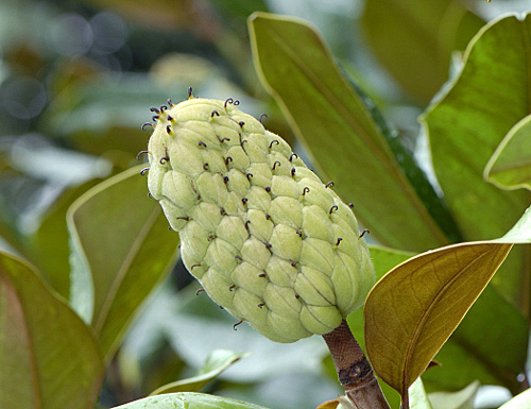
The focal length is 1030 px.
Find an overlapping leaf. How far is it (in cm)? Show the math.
Location: (117, 253)
Edge pixels: (106, 357), (130, 170)
Span in the image = √((130 - 106)² + (357 - 170)²) = 189 px
Actual span ≈ 7.5 cm
Distance = focal length × actual span / span in the image = 1030 × 7.5 / 189 = 40.9 cm
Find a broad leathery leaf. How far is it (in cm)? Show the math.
Location: (340, 132)
Edge pixels: (257, 13), (421, 249)
Span in the image = √((421 - 257)² + (249 - 13)²) = 287 px
Actual span ≈ 10.5 cm
Distance = focal length × actual span / span in the image = 1030 × 10.5 / 287 = 37.7 cm
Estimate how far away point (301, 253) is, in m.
0.29
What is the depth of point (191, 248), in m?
0.29
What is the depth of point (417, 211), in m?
0.38
